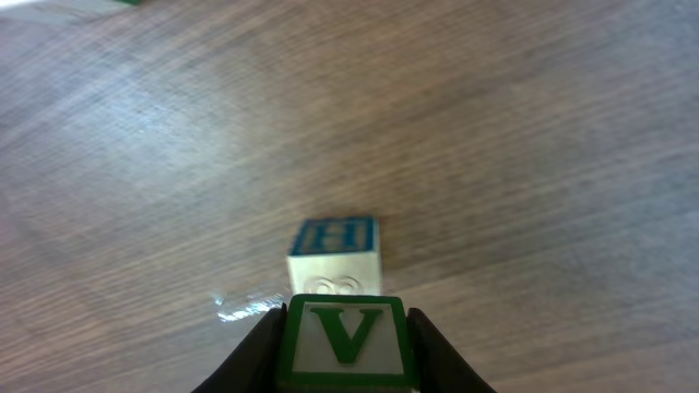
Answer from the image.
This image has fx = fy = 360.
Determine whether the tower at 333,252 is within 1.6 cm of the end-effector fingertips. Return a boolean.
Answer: false
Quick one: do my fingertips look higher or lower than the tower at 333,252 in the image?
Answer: lower
